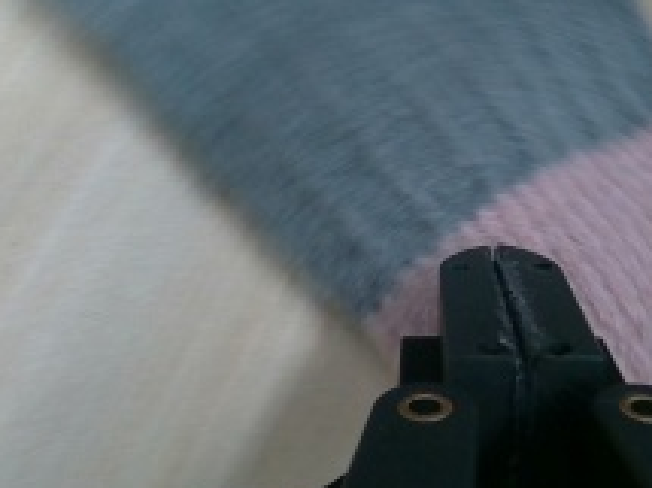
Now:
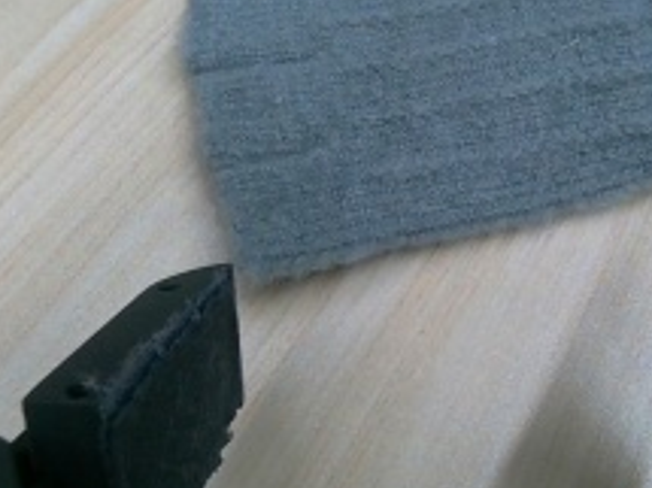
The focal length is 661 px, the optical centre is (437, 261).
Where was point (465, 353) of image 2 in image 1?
out of view
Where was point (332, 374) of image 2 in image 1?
out of view
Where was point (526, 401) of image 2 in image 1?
out of view
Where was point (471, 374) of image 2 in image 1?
out of view
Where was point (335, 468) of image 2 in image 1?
out of view
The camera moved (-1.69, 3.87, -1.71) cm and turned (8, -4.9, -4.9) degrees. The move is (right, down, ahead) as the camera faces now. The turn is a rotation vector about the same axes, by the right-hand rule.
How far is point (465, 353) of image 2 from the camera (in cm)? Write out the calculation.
In image 1: out of view, so can't triangulate
Estimated depth: about 12.3 cm
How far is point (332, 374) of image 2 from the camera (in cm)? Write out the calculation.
In image 1: out of view, so can't triangulate
Estimated depth: about 11.8 cm
